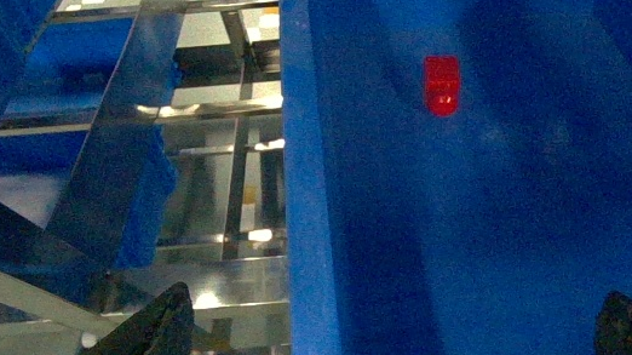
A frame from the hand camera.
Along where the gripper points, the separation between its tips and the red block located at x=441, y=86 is 36.6 centimeters.
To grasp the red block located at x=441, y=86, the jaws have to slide right.
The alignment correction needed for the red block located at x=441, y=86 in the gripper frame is 7.1 centimeters to the right and 7.2 centimeters down.
